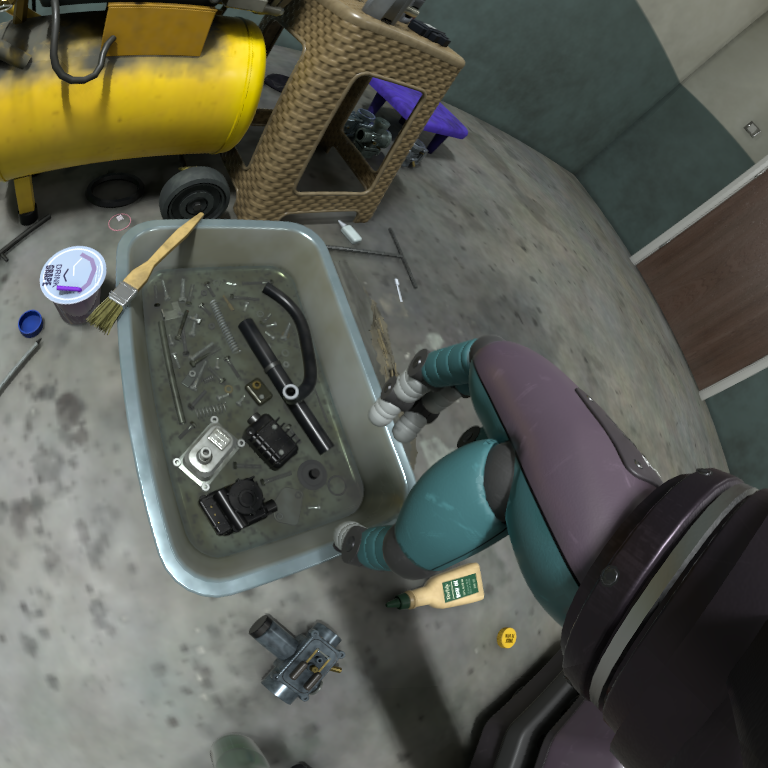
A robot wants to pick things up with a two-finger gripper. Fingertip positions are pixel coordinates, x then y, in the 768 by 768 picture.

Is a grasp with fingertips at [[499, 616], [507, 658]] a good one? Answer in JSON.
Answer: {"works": true}

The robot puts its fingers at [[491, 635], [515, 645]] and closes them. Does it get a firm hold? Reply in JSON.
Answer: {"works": true}

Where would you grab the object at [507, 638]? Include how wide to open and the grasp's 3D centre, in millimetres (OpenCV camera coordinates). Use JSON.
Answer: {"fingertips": [[501, 654], [507, 620]], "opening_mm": 56, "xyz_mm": [180, 379, 474]}

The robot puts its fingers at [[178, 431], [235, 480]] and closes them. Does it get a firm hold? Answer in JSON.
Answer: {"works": true}

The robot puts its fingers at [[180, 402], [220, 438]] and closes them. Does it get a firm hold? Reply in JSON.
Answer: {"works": false, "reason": "finger_hits_object"}

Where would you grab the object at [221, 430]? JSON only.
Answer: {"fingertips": [[189, 433], [231, 470]]}

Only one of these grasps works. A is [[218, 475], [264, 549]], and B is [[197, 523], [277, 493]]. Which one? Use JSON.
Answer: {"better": "B", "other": "blocked"}

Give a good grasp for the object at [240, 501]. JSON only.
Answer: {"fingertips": [[222, 475], [253, 536]]}

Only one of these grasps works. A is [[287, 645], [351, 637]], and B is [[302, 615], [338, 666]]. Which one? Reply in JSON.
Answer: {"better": "B", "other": "slips"}

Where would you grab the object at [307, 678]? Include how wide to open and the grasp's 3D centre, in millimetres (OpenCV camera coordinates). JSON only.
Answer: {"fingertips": [[296, 624], [336, 668]], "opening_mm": 69, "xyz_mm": [-70, 276, 336]}

